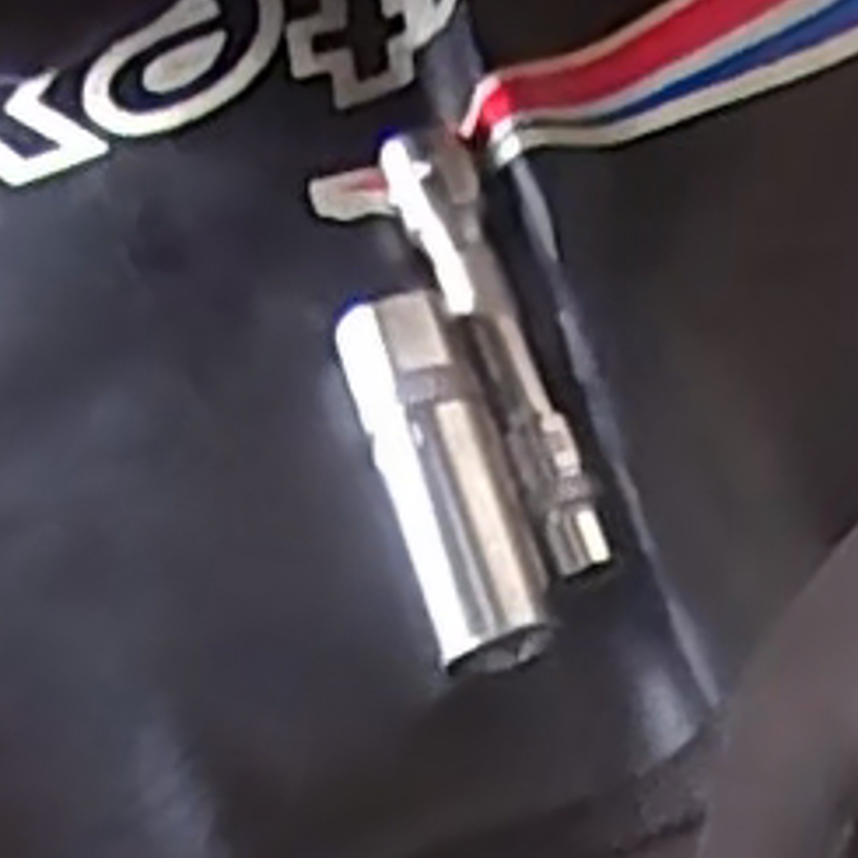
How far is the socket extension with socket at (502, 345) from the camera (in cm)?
36.2
